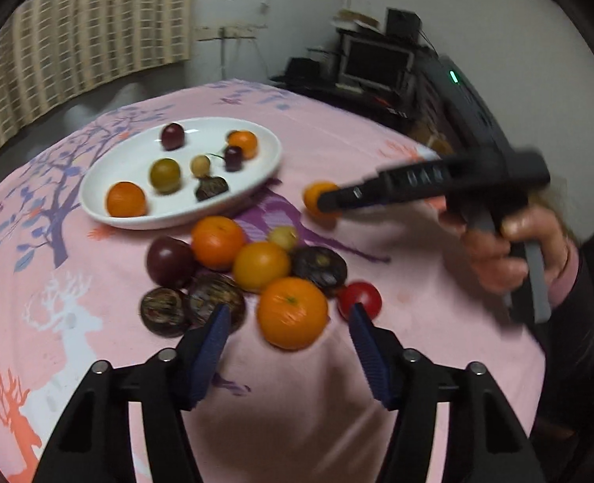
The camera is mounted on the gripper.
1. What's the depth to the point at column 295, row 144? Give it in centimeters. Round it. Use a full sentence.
The camera is separated from the point at column 295, row 144 by 34 centimeters.
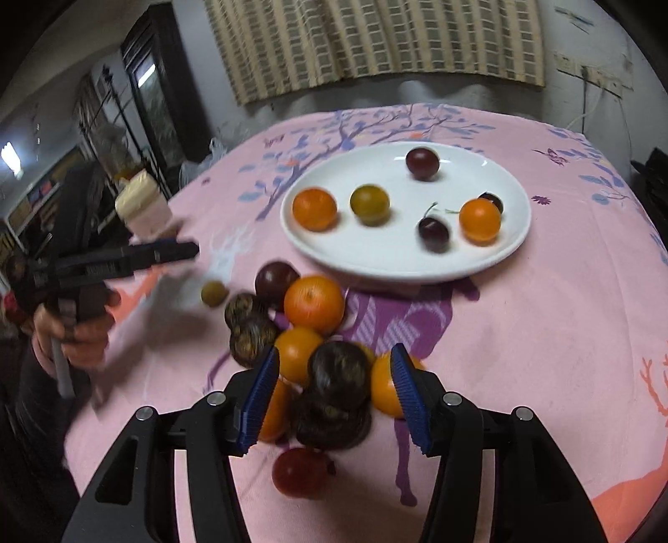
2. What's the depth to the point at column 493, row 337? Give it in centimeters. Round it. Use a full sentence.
The camera is separated from the point at column 493, row 337 by 15 centimeters.
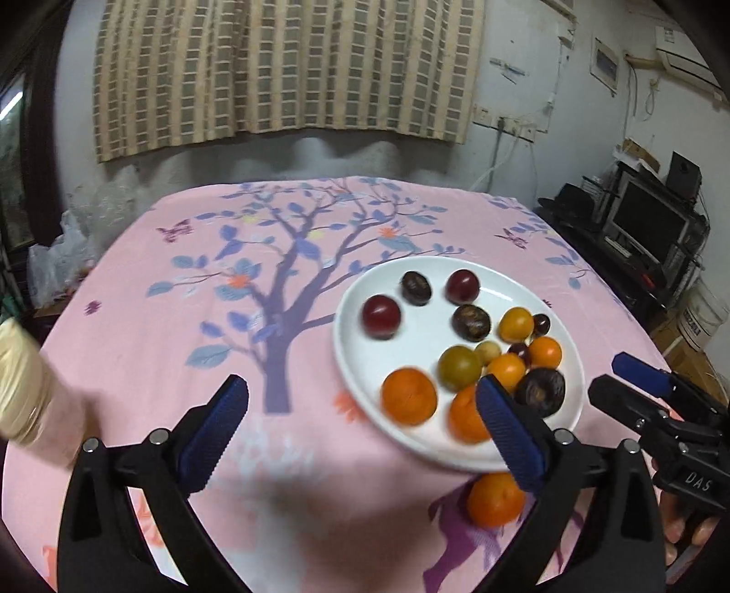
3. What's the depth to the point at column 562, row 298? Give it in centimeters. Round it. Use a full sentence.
The camera is separated from the point at column 562, row 298 by 35 centimeters.
